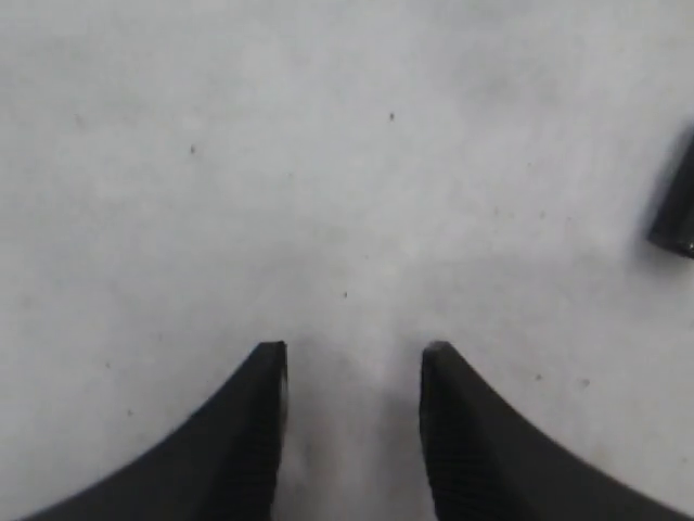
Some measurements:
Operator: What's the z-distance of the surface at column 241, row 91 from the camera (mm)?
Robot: 124
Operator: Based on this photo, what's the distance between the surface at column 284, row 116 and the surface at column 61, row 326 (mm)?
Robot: 75
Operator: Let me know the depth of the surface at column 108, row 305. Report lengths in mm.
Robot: 130
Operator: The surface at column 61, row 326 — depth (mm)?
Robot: 130
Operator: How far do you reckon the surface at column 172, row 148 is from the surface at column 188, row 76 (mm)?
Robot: 17
